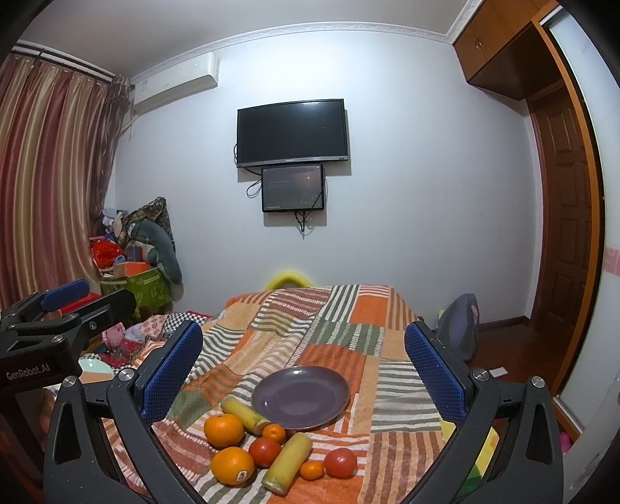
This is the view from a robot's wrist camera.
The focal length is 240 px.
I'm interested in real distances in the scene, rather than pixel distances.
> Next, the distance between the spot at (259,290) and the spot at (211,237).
0.51 m
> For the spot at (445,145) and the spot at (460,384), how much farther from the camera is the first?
1.26 m
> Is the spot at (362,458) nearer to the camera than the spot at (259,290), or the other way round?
The spot at (362,458)
